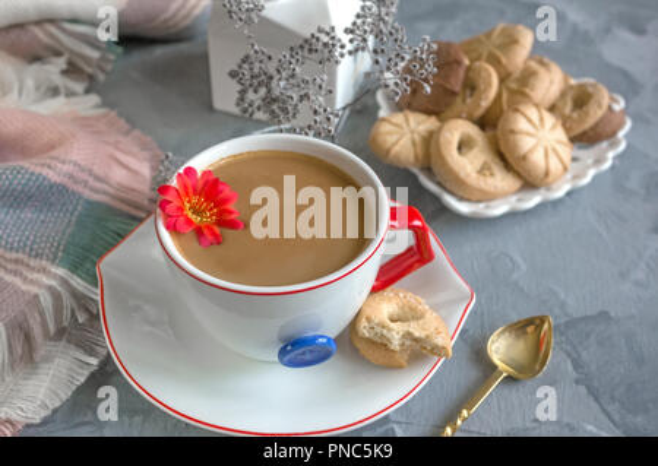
> Is the white ceramic cup's width bigger than 7 centimeters? Return a boolean.
true
> Looking at this photo, what's the depth of the white scalloped plate?
52.1 centimeters
> I'd like to know the width of the gold teaspoon.
2.5 centimeters
